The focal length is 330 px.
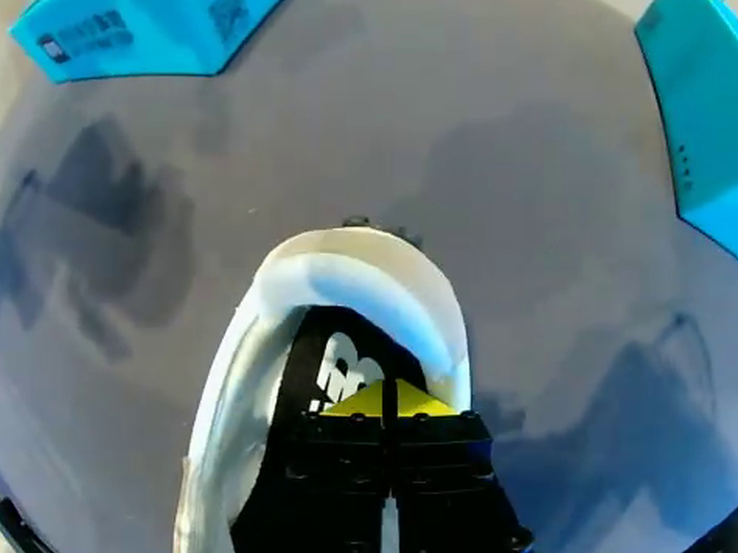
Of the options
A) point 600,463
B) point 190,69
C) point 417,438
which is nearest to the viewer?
point 417,438

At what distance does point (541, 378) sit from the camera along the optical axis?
0.17 m

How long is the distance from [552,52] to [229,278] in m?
0.33

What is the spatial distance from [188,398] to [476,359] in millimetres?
173

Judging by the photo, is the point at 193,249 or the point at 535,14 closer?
the point at 193,249

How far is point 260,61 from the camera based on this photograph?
0.696 feet

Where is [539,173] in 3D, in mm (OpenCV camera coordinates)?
(114, -69, 191)

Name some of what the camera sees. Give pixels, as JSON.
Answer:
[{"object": "shoe", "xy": [373, 275]}]

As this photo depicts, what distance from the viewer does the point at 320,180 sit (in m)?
0.19

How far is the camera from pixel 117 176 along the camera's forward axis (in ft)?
0.65

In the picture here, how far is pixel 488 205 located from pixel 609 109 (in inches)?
6.78

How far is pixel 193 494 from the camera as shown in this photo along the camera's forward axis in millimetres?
75

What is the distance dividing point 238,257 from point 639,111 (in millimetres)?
366

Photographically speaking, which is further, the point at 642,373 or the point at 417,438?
the point at 642,373

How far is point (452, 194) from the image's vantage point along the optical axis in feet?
0.62

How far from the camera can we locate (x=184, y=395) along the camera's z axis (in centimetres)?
17.0

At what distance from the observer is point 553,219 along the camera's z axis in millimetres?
185

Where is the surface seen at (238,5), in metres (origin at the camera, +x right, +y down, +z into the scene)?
(-0.111, -0.215, 0.180)
